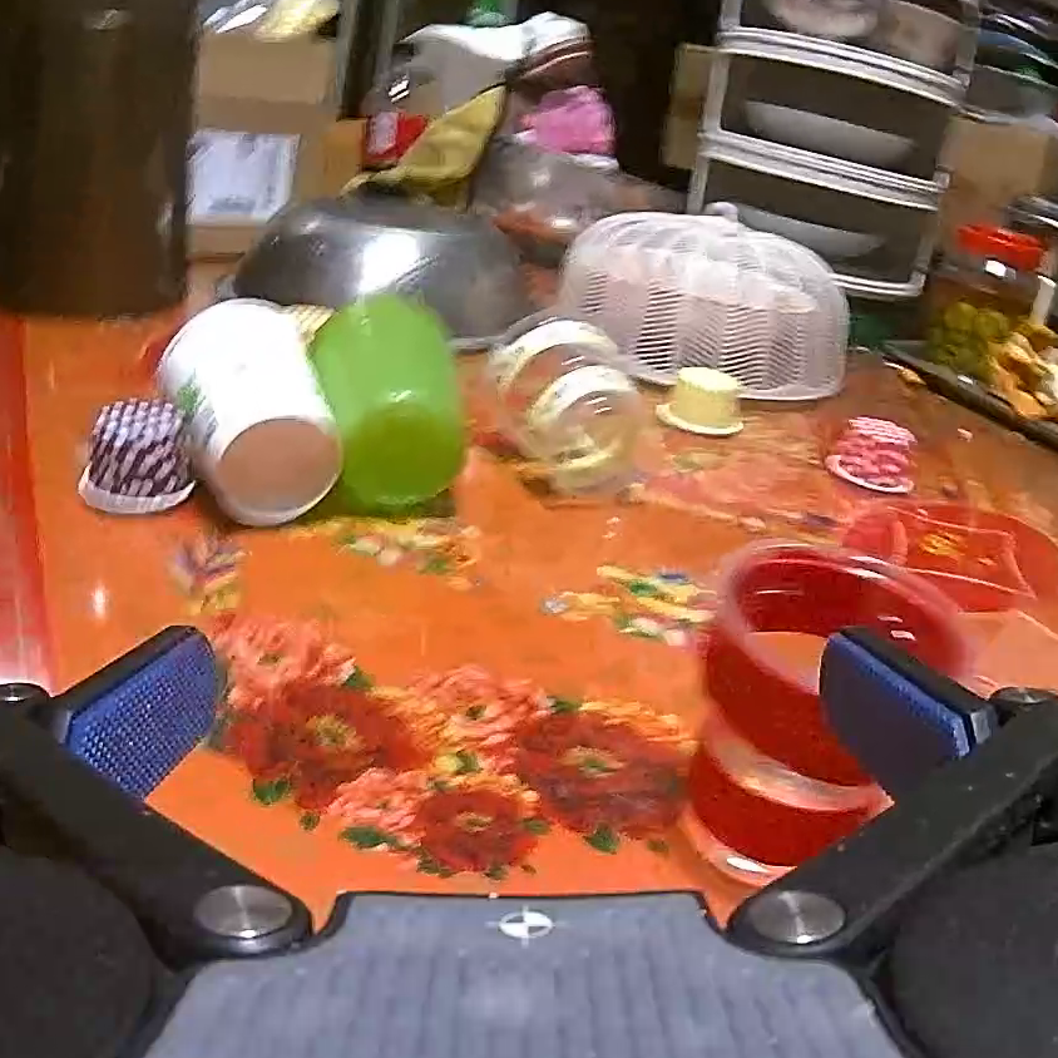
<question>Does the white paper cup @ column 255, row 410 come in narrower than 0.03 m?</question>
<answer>no</answer>
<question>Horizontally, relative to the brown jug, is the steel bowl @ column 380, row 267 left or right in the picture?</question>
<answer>right</answer>
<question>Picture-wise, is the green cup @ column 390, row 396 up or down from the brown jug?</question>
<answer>down</answer>
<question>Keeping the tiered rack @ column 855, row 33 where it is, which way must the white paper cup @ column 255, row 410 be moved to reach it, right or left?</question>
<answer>right</answer>
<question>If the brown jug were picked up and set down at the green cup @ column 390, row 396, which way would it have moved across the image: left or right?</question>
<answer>right</answer>
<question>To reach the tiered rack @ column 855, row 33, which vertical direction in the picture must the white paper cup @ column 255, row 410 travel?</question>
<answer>up</answer>
